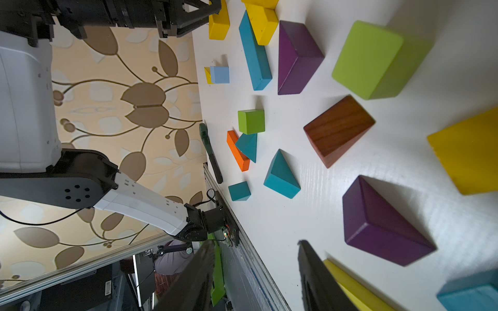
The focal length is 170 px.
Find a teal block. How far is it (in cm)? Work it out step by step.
Pixel: (246, 144)
Edge pixels: (237, 147), (256, 148)
Apparent span = sqrt((256 - 237)^2 + (148 - 147)^2) = 19 px
Actual span ≈ 3.3 cm
Distance = focal length * actual span / apparent span = 170 * 3.3 / 19 = 29.5 cm
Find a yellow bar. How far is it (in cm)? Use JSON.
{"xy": [263, 18], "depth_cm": 18.8}
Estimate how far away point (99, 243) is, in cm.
74.0
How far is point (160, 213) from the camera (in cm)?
44.0
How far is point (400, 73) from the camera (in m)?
0.091
